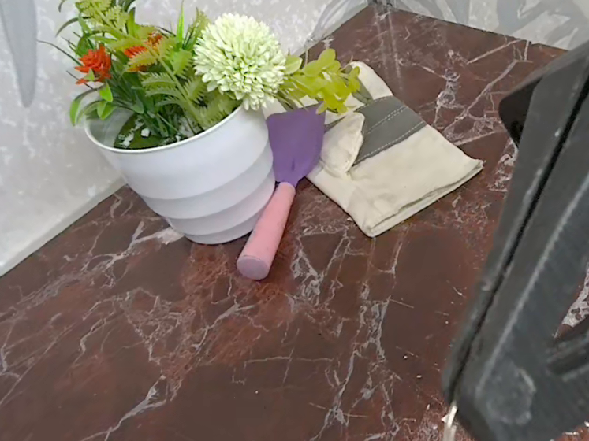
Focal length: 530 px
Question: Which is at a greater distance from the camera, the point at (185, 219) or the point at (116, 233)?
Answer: the point at (116, 233)

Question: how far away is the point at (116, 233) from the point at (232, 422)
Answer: 24.4cm

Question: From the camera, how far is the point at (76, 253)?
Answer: 57.0cm

